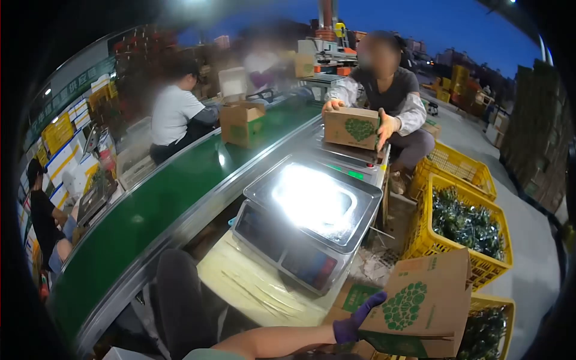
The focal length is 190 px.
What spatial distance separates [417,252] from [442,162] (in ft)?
3.027

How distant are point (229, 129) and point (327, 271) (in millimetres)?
727

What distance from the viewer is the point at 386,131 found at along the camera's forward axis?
625mm

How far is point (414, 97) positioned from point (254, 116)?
816mm

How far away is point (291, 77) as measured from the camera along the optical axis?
123.8cm

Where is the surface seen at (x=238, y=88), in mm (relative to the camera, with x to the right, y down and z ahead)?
(-801, -1262, 2100)

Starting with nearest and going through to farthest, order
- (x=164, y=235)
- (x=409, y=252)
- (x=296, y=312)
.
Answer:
(x=296, y=312)
(x=164, y=235)
(x=409, y=252)

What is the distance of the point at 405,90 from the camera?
0.788 metres

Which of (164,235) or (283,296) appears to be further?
(164,235)

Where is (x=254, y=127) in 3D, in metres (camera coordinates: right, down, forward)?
(-0.200, -0.252, 0.782)

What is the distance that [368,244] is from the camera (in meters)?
0.831

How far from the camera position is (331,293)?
0.368 meters

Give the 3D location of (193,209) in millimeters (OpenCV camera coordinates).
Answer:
(-342, 81, 518)

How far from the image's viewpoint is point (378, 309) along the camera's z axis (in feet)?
0.884

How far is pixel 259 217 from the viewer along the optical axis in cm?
47.9

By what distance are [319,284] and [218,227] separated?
734mm

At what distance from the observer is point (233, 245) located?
0.490 m

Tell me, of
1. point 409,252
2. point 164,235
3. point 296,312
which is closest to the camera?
point 296,312

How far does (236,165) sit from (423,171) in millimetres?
1038

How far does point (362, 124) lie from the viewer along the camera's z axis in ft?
1.971

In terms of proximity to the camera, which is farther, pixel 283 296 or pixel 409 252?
pixel 409 252

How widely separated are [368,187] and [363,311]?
0.336 metres
